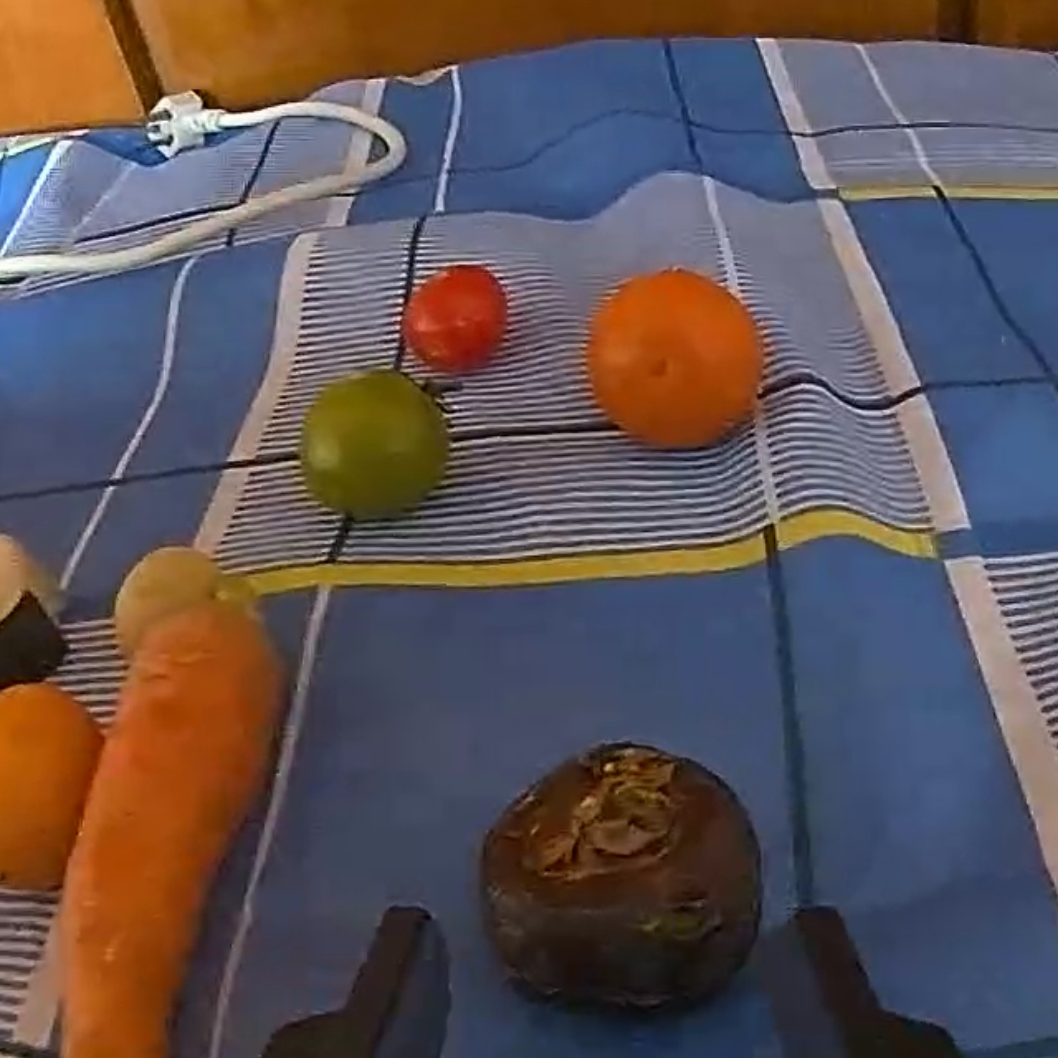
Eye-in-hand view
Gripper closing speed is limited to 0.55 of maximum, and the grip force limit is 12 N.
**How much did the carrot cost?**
I can't tell the carrot's price from a photo.

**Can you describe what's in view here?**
Several fruits and vegetables, including a carrot, a small red one, a green one and a dark round one, are spread out on a blue checked cloth. A white cable with a plug lies across the cloth near the back, with wooden panels behind it. Two dark gripper fingers show at the bottom edge.

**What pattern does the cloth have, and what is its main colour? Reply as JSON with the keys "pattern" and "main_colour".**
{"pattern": "checks with stripes", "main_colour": "blue"}

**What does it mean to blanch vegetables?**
Boil them briefly, then cool them in ice water.

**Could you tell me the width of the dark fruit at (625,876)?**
0.040 meters

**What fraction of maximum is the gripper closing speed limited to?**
0.55 of maximum

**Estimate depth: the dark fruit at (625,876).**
0.136 meters

